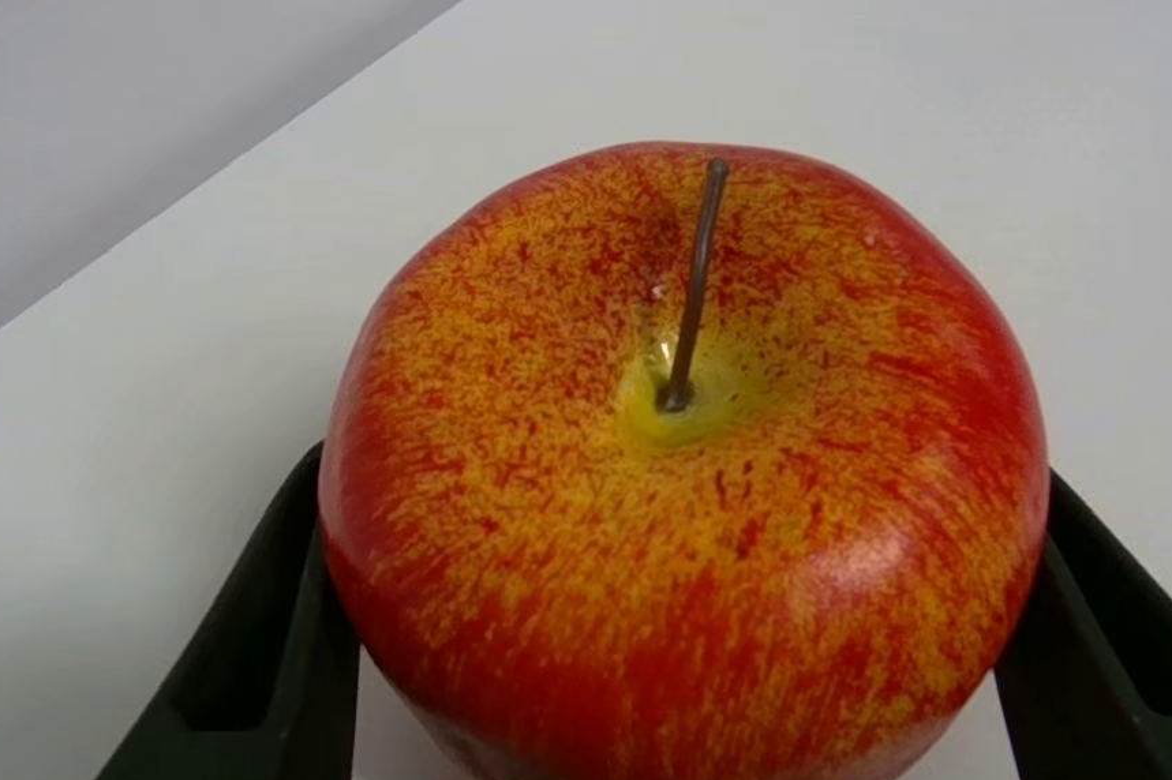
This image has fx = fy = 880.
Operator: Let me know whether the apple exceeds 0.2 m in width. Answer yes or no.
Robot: no
